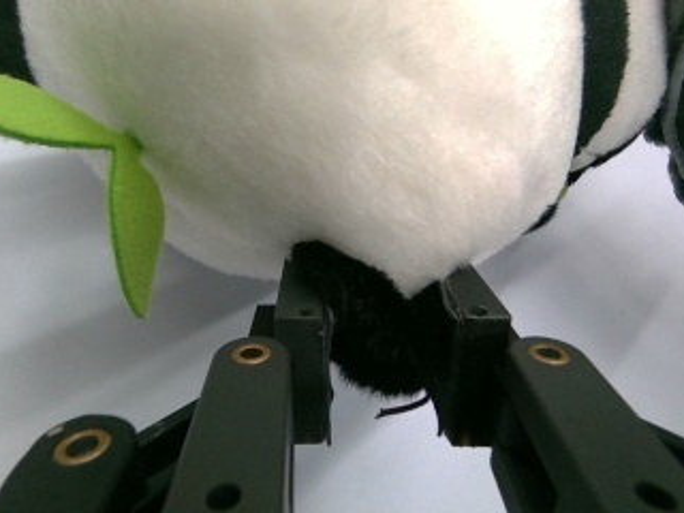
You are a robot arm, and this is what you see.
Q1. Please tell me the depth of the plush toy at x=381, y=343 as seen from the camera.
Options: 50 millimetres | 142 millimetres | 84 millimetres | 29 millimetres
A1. 84 millimetres

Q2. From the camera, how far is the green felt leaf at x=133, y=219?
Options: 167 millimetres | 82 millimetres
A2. 82 millimetres

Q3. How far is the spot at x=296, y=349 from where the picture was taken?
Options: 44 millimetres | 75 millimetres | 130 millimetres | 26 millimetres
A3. 75 millimetres

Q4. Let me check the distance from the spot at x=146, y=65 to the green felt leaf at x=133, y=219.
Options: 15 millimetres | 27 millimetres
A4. 27 millimetres

